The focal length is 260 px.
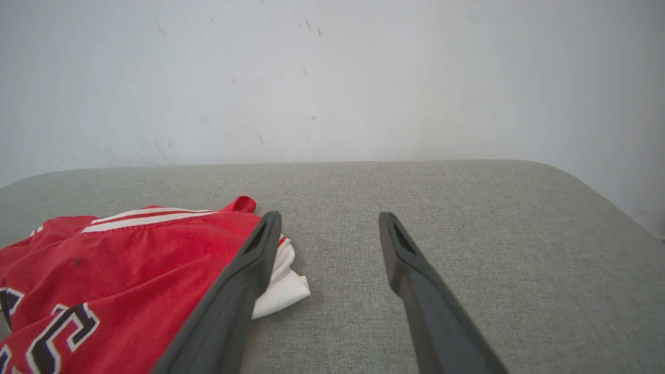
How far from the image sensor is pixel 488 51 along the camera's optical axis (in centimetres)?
44.1

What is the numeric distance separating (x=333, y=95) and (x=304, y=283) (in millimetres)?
401

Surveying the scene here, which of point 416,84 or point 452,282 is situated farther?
point 416,84

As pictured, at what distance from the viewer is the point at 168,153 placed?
2.051ft

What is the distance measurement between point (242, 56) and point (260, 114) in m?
0.113

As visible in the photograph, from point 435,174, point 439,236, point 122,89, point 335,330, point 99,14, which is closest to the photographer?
point 335,330

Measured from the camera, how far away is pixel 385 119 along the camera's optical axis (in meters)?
0.525

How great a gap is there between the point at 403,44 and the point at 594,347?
46.2 cm

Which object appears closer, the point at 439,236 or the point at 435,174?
the point at 439,236

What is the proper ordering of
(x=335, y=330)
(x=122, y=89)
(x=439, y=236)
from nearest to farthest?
(x=335, y=330)
(x=439, y=236)
(x=122, y=89)

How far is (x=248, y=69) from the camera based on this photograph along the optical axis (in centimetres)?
49.8

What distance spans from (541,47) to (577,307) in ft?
1.448

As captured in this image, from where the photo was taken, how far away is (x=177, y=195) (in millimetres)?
358

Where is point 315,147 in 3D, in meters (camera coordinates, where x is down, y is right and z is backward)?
(-0.086, -0.036, -0.576)

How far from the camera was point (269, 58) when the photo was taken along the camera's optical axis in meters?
0.483

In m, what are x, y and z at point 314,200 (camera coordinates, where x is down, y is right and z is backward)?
(0.019, -0.022, -0.333)

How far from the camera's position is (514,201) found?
326 millimetres

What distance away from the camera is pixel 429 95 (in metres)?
0.492

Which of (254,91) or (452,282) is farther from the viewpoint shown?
(254,91)

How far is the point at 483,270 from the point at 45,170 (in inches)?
42.05

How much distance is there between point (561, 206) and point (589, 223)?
0.112 ft

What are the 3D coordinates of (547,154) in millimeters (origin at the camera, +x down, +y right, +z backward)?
(-66, 457, -531)

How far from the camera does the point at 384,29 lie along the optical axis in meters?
0.439
